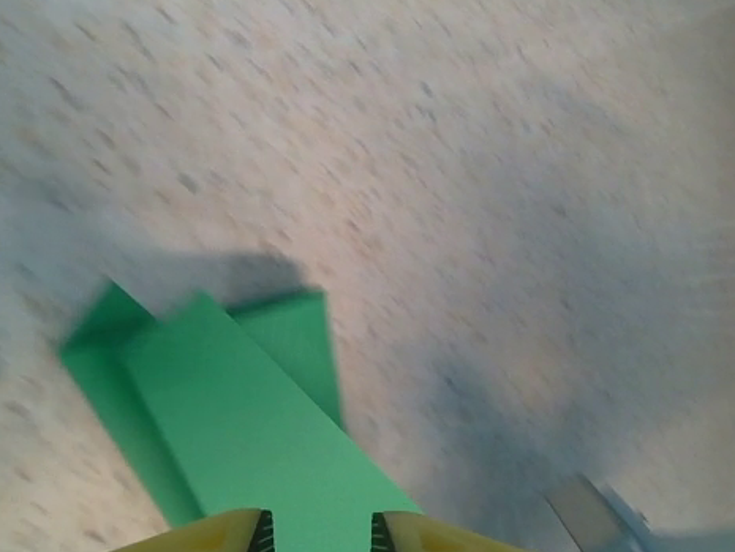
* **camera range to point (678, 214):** 438mm
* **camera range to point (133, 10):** 144mm
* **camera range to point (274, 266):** 170mm
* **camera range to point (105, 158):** 135mm
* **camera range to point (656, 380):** 387mm
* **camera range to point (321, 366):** 173mm
